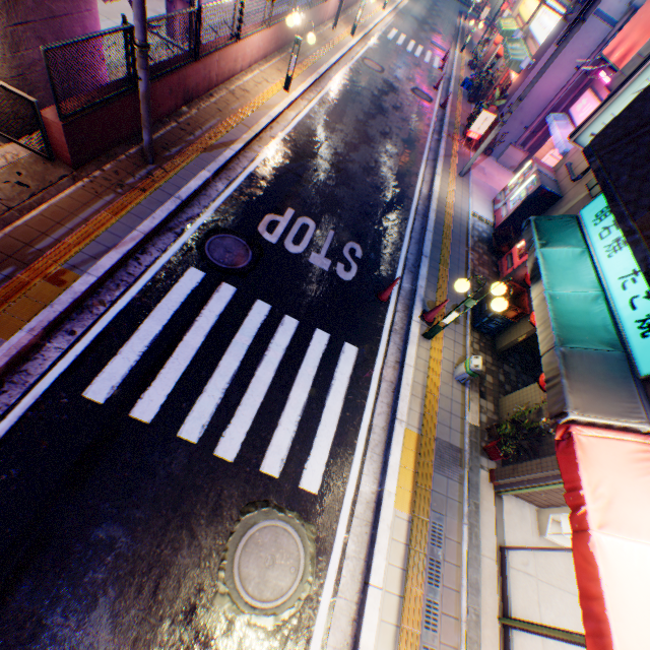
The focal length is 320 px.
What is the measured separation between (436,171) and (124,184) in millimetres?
11536

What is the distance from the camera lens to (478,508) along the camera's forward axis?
618cm

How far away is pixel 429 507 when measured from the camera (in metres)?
5.89

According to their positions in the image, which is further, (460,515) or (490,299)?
(490,299)

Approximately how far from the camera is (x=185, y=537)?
4.59 m

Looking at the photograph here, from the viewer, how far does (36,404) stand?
15.6ft

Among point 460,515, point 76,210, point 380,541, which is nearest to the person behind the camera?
point 380,541

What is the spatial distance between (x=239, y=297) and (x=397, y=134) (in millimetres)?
12084

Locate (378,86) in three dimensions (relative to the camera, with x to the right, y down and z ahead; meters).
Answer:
(2.76, -12.33, 16.83)

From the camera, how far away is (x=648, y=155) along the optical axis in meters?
4.77

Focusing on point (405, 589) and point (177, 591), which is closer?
point (177, 591)

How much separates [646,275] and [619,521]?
290cm

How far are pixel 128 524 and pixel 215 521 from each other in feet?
3.76

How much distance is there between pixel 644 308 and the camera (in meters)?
4.86

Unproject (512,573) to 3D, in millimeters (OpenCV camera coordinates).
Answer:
(3354, 4444, 5816)

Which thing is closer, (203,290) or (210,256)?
(203,290)

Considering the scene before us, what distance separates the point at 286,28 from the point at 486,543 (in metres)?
18.7

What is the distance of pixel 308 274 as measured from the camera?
809 cm

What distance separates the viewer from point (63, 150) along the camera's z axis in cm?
652

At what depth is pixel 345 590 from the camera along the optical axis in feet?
16.2

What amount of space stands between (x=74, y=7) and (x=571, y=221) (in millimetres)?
11670

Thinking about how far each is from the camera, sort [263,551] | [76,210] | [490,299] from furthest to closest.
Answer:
[490,299] → [76,210] → [263,551]

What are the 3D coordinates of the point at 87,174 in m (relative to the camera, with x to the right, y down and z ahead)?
(-5.08, -3.23, 6.96)
